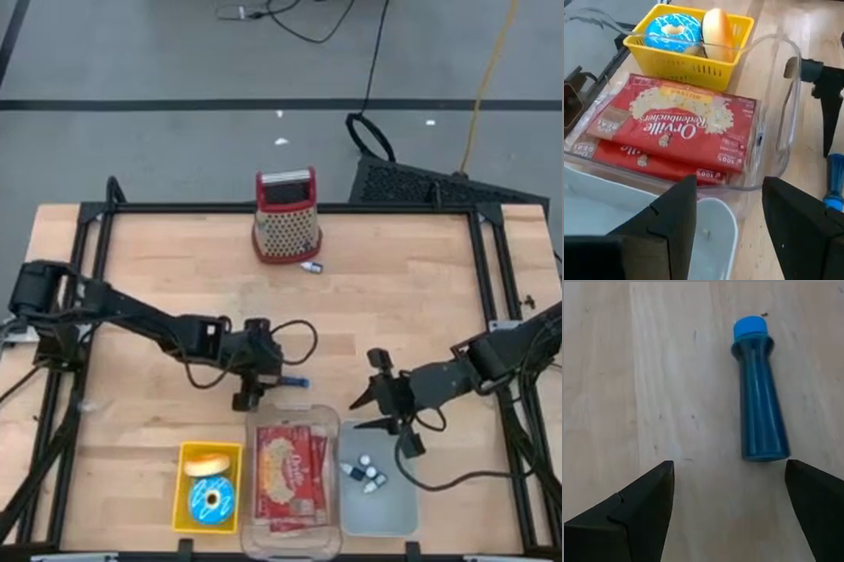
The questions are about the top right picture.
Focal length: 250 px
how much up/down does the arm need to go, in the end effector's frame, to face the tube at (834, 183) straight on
7.4 centimeters down.

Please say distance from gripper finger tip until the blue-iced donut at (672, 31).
27.5 centimeters.

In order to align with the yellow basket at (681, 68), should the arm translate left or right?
Left.

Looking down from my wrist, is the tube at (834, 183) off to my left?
No.

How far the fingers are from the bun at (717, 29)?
25.3 centimeters.

